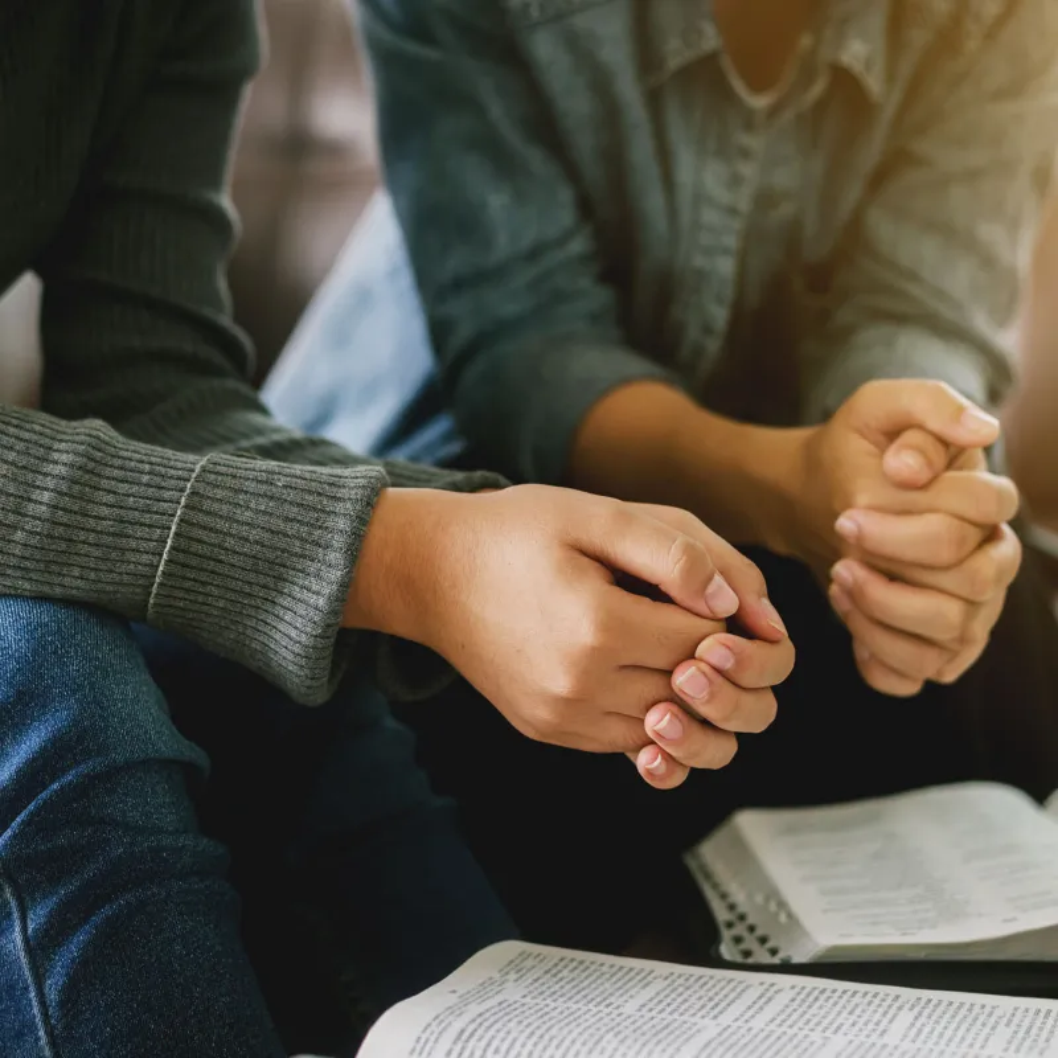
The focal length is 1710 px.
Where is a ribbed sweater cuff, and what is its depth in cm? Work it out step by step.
Pixel: (267, 566)
Edges: (254, 667), (278, 463)
Span in pixels = sqrt((278 - 254)**2 + (667 - 463)**2) = 205 px
Real span ~ 8.5 cm
Distance from the camera = focal length * real span / span in pixels = 1710 * 8.5 / 205 = 70.9 cm
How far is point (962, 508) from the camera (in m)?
0.804
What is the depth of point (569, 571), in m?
0.682
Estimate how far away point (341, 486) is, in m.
0.714
